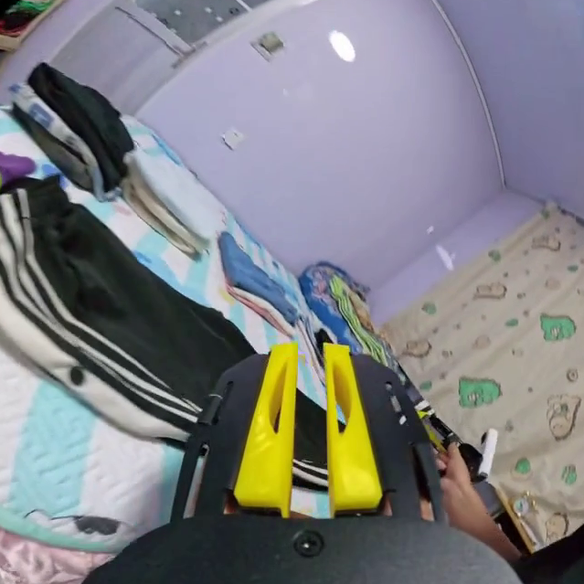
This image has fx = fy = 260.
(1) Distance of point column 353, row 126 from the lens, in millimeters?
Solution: ~1715 millimeters
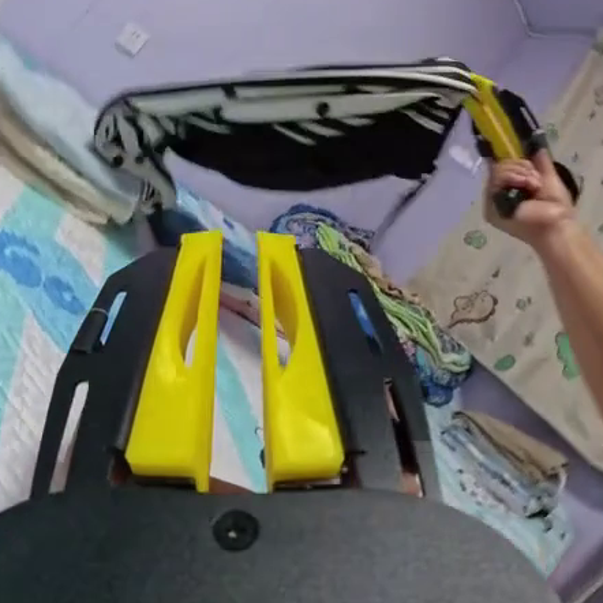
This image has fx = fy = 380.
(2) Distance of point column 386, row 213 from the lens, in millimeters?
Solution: ~2360 millimeters
